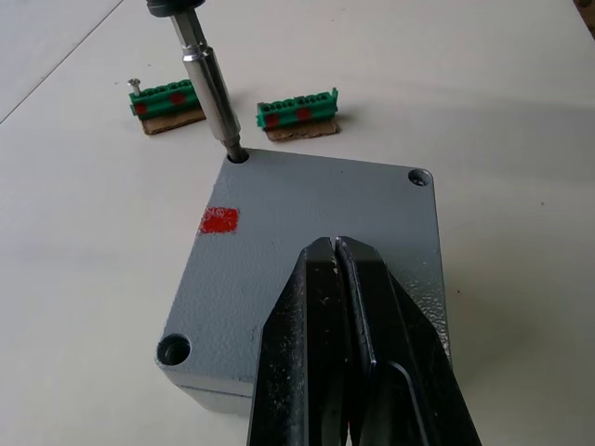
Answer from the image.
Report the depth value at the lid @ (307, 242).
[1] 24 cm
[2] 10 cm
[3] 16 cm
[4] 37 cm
[2]
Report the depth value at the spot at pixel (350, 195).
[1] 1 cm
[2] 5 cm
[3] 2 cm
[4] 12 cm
[4]
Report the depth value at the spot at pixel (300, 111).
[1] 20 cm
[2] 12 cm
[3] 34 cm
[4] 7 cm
[1]
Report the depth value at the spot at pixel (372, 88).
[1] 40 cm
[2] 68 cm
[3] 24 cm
[3]
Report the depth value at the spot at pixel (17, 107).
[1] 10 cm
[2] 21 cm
[2]
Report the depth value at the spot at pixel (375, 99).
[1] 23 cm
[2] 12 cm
[1]
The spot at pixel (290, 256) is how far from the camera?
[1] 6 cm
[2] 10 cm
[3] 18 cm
[2]
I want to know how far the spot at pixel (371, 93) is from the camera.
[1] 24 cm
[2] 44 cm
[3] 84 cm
[1]
